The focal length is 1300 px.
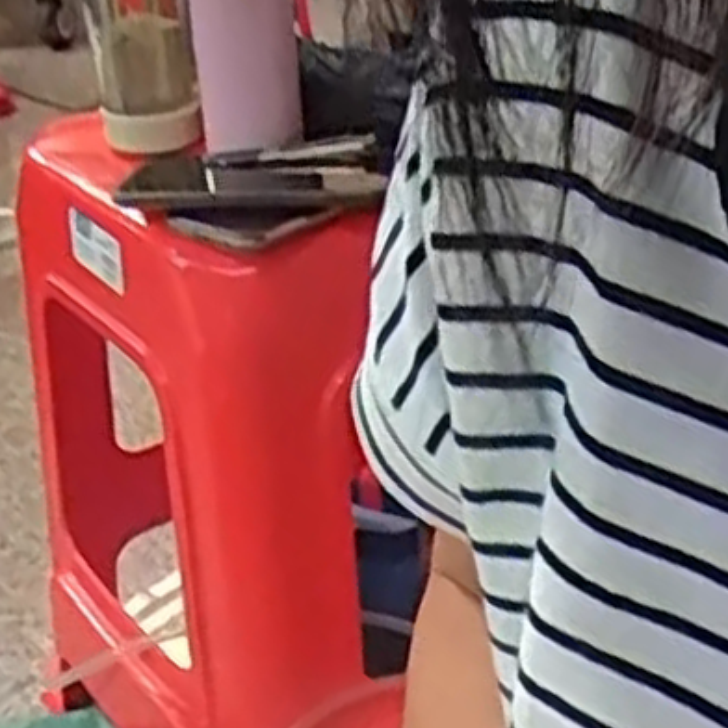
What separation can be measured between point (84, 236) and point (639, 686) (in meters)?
0.57

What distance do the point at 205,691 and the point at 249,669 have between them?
47 millimetres

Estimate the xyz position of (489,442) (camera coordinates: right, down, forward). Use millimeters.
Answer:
(29, 18, 299)

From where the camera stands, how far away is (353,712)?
800 millimetres

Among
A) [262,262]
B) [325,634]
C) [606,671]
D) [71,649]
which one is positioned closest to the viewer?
[606,671]

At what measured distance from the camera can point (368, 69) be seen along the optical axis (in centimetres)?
79.8

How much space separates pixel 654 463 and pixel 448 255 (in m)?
0.06

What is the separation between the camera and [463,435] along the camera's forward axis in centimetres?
30.0

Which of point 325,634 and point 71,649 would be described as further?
point 71,649

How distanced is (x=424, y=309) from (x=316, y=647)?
495mm

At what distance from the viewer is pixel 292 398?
721 millimetres

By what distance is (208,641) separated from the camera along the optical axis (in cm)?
80.0

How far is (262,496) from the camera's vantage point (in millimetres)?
731

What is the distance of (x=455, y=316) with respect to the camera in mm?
289

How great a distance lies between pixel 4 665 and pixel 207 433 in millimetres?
507

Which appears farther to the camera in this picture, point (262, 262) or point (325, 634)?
point (325, 634)

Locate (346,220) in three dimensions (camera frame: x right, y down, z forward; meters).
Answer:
(-0.009, -0.078, 0.719)

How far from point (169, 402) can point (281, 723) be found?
0.21 m

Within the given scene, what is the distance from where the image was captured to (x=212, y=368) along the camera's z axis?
2.375 feet

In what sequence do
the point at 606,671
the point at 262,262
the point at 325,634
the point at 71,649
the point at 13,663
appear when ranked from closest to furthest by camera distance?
1. the point at 606,671
2. the point at 262,262
3. the point at 325,634
4. the point at 71,649
5. the point at 13,663

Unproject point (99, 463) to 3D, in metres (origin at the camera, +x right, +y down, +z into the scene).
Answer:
(-0.204, 0.077, 1.013)

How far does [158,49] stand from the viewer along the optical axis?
31.32 inches

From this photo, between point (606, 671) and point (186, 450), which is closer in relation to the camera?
point (606, 671)
